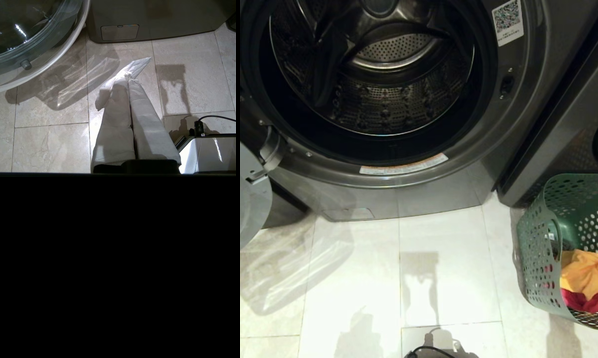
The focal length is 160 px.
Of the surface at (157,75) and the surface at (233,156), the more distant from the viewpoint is the surface at (157,75).
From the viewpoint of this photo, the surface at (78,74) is 78 cm away.
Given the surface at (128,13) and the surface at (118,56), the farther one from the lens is the surface at (118,56).
